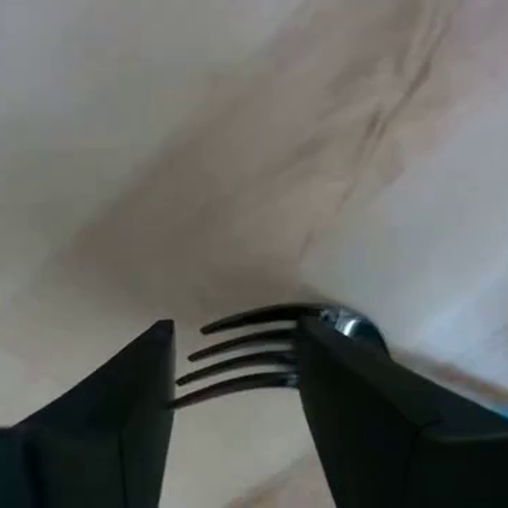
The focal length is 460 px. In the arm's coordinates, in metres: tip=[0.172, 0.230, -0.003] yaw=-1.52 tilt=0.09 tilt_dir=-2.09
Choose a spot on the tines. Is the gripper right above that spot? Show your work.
Tines: pixel (246, 359)
Going straight down, the gripper lands at: (227, 320)
Offset right in the picture: about 0.005 m
Offset up in the picture: about -0.012 m
Picture right, in the arm's axes = (cos(yaw), sin(yaw)) = (cos(-1.52), sin(-1.52)) = (0.051, -0.999)
Picture up, in the arm's axes = (-sin(yaw), cos(yaw)) = (0.999, 0.051)
Move = offset right * picture right + offset up * picture up = 0.005 * (0.051, -0.999) + (-0.012) * (0.999, 0.051) = (-0.012, -0.006) m
New position = tip + move = (0.172, 0.230) + (-0.012, -0.006) = (0.160, 0.224) m
Length of the move = sqrt((-0.012)^2 + (-0.006)^2) = 0.013 m
Lined up (within 0.02 m)? 0.013 < 0.02, so yes
